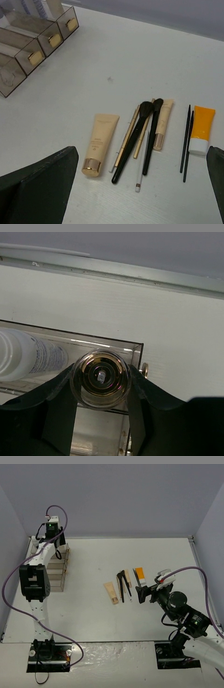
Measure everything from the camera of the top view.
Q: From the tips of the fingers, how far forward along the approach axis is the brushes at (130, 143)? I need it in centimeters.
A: 16.6 cm in the pointing direction.
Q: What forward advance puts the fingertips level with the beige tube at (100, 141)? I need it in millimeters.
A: 162 mm from the fingertips.
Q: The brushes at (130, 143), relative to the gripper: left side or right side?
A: Left, I think.
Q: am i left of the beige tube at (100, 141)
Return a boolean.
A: False
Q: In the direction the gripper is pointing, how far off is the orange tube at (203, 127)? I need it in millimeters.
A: It's 196 mm.
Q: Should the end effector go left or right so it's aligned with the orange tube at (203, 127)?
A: Right, as far as I can tell.
